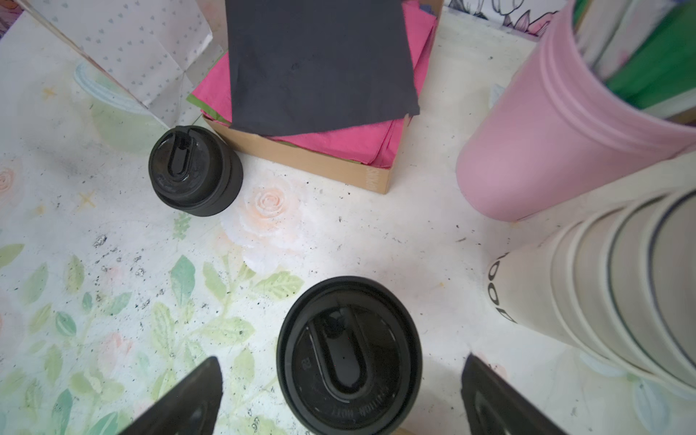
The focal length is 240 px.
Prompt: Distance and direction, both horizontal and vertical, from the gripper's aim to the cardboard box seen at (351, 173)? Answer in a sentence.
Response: To line the gripper up with the cardboard box seen at (351, 173), it should move 0.8 centimetres right and 2.2 centimetres up.

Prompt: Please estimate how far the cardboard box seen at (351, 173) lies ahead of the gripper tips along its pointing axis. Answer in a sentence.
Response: Along where the gripper points, the separation between its tips and the cardboard box seen at (351, 173) is 18.6 centimetres.

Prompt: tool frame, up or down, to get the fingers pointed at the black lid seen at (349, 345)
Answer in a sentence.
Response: In the end effector's frame, the vertical direction toward the black lid seen at (349, 345) is down.

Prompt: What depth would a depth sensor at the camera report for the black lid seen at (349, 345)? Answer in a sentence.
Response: The black lid seen at (349, 345) sits 13.6 centimetres from the camera.

